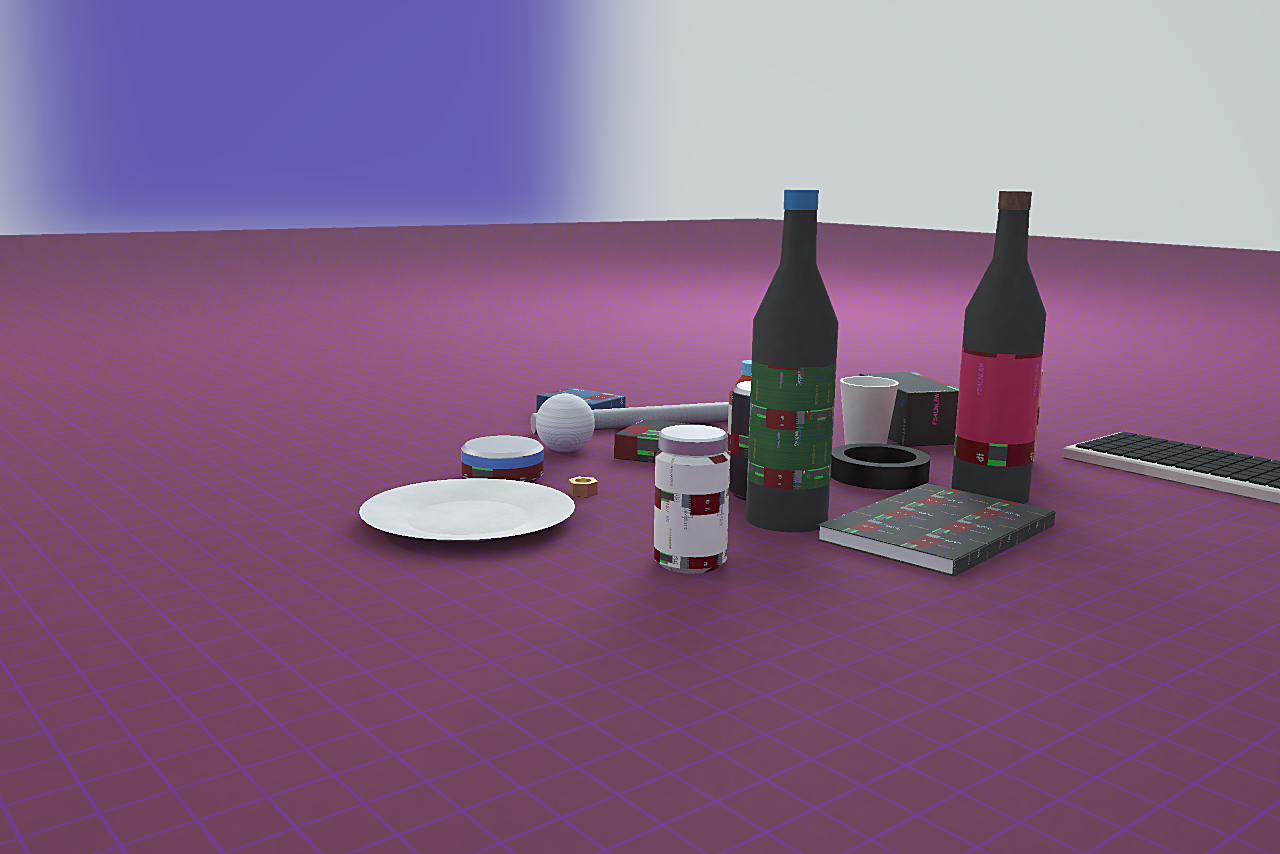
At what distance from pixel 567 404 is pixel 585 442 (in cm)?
4.9

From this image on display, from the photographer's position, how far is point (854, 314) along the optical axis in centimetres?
261.3

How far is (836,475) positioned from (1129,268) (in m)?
3.189

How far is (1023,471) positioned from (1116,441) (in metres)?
0.274

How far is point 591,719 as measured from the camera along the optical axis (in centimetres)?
68.7

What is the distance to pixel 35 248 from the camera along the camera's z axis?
13.471 feet

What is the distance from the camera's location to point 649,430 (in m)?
1.312

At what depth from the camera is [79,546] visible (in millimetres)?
978

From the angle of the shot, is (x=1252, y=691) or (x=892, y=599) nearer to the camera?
(x=1252, y=691)

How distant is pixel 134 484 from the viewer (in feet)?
3.824

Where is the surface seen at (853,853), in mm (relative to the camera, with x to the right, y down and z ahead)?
(102, 204, 557)

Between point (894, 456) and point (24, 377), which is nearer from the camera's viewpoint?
point (894, 456)

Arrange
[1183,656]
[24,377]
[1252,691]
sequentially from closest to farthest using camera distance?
[1252,691]
[1183,656]
[24,377]

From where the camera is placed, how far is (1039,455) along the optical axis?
134.3 centimetres

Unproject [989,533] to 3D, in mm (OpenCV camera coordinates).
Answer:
(302, 92, 1004)

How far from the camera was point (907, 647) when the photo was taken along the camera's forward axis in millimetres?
798

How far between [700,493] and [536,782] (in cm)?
34.4
